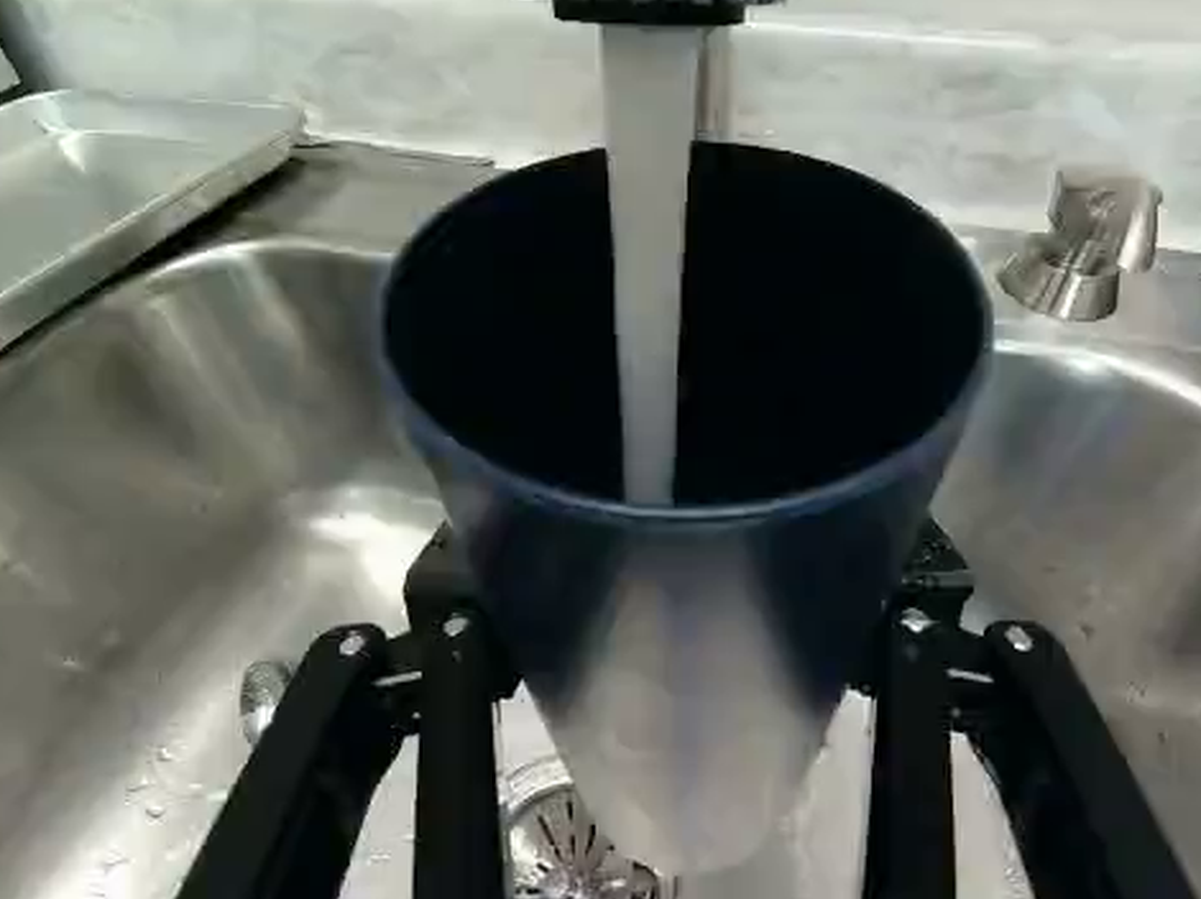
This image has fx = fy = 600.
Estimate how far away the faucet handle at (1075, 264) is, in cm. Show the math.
Actual size ~ 6.4 cm
Endpoints: (1044, 316), (1129, 176)
Apparent size = sqrt((1129 - 1044)**2 + (316 - 176)**2) = 164 px
Distance = focal length * actual size / apparent size = 600 * 6.4 / 164 = 23.4 cm
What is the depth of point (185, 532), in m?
0.32
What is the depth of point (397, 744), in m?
0.11
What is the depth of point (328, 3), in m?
0.35
